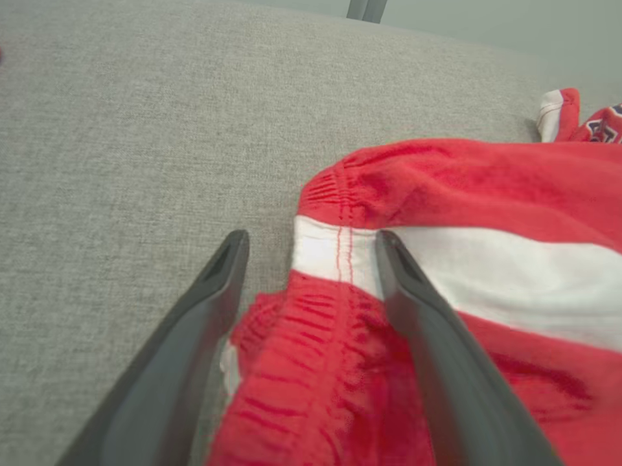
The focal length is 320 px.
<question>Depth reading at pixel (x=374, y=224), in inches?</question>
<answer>Depth: 4.9 inches.</answer>
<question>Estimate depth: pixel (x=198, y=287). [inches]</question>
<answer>3.2 inches.</answer>
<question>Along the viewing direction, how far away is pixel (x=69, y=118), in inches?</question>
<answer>Approximately 5.6 inches.</answer>
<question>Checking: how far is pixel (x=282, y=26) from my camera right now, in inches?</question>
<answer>Roughly 9.4 inches from the viewpoint.</answer>
